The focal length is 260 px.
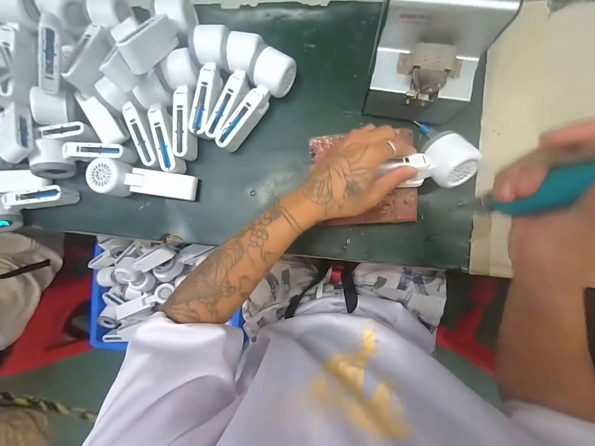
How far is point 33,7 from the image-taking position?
413mm

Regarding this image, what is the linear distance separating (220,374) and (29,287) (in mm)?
841

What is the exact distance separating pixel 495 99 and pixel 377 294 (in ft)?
1.320

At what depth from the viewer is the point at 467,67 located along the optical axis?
316 mm

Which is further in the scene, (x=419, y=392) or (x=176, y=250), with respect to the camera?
(x=176, y=250)

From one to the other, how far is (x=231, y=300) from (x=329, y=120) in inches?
12.10

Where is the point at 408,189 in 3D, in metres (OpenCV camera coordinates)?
(0.153, -0.047, 0.358)

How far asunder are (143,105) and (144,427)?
1.393ft

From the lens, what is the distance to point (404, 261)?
1.301 ft

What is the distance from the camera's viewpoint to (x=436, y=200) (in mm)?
385

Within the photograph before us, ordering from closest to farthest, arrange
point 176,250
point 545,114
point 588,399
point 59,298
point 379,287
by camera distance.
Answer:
point 588,399, point 545,114, point 379,287, point 176,250, point 59,298

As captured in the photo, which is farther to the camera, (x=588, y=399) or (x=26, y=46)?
(x=26, y=46)

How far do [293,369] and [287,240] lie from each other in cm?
14.6

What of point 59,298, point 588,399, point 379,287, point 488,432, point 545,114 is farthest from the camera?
point 59,298

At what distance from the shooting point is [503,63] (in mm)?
385

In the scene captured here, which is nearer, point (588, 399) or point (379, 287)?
point (588, 399)

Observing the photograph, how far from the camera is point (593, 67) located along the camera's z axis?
37.9 cm

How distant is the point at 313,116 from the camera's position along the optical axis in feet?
1.382

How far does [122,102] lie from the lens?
0.423 metres

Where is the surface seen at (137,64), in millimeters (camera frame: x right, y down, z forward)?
(-221, -218, 358)

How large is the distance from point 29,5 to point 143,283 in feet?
1.994

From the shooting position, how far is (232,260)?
12.02 inches

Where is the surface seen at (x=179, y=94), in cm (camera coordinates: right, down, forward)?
(-18.1, -19.9, 40.0)
